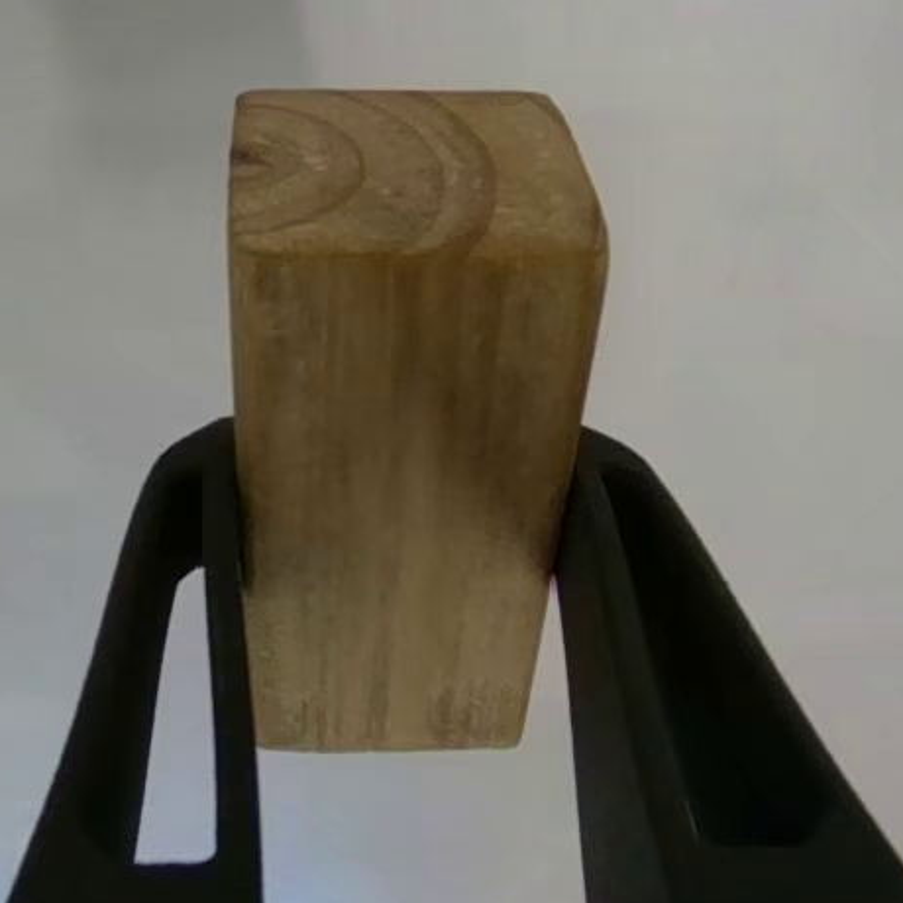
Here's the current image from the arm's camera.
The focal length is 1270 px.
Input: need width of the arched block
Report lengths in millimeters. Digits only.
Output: 28
